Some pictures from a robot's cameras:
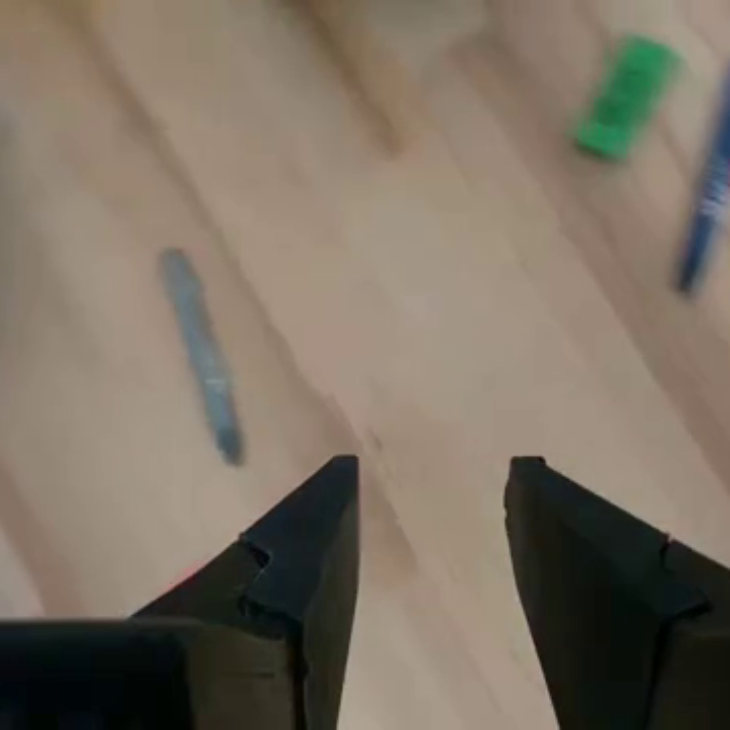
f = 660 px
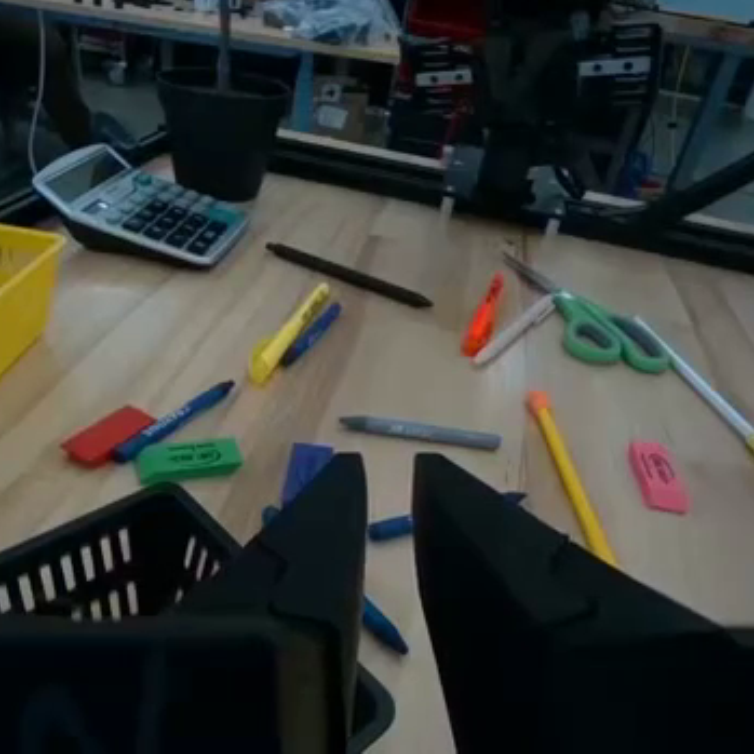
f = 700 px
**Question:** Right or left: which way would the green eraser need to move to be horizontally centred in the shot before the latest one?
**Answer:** left

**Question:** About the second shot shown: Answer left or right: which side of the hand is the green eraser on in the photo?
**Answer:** left

